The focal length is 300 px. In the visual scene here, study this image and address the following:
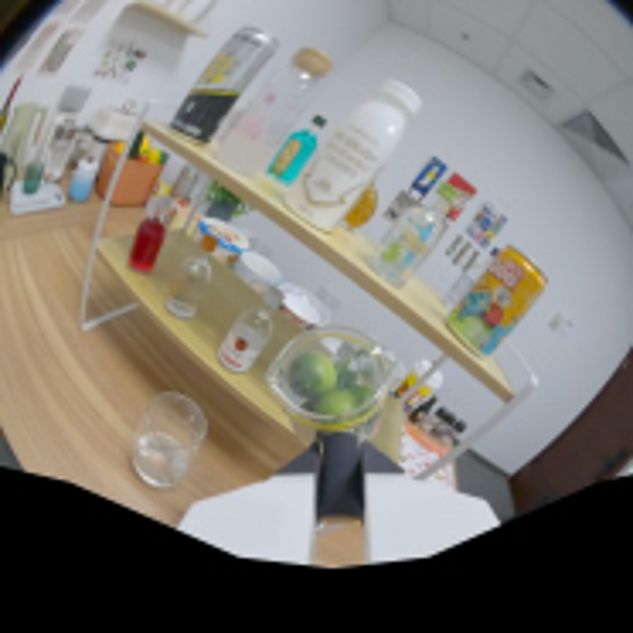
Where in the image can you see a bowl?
(338, 379)

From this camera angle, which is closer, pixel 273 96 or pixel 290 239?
pixel 273 96

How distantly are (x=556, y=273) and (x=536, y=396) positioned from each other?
1.047 metres

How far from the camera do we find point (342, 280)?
2.104 metres

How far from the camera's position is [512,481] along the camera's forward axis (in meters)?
2.115

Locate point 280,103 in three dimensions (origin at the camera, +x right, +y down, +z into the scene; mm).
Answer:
(-35, -188, 214)

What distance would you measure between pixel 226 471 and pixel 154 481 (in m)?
0.124

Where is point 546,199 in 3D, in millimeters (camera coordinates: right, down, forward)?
(1618, -816, 1504)

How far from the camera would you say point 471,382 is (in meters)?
2.064

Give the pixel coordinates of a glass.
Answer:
[168,437]

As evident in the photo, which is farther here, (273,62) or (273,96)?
(273,62)

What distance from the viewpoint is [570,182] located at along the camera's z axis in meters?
1.387

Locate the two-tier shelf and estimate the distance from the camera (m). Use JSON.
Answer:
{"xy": [335, 243], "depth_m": 0.239}

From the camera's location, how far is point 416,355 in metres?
2.118

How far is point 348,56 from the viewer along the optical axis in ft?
4.962

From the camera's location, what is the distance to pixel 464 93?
1.432 m

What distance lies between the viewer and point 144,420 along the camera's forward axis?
0.750 ft

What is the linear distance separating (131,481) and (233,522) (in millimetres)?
309

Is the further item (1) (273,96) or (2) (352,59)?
(2) (352,59)

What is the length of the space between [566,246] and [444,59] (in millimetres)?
1670
